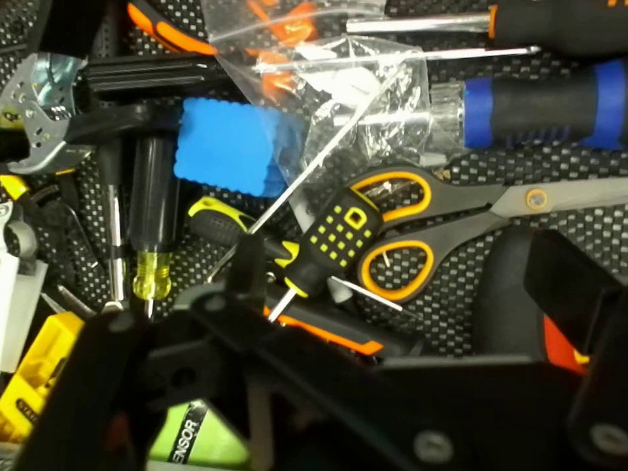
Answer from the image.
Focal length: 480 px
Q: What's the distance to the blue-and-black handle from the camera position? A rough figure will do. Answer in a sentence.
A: The camera is separated from the blue-and-black handle by 0.26 metres.
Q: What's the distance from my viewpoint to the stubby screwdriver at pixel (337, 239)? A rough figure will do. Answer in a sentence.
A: From the viewpoint of this photo, the stubby screwdriver at pixel (337, 239) is 0.29 metres away.
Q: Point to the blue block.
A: (228, 143)
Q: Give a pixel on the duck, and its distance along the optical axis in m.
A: I can't see the duck here.
